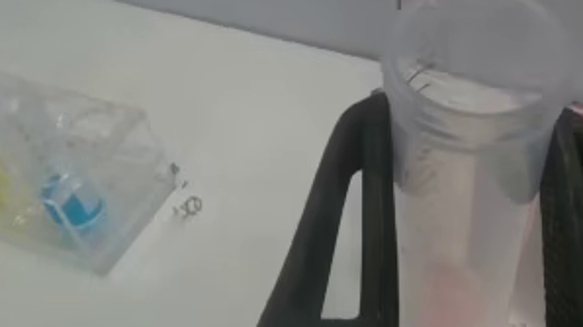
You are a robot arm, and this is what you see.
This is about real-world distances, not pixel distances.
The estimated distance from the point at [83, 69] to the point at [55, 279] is twenty-two centimetres.
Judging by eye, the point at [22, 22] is sixty-five centimetres from the camera.
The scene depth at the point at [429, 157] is eleven centimetres.
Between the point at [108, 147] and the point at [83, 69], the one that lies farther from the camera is the point at [83, 69].
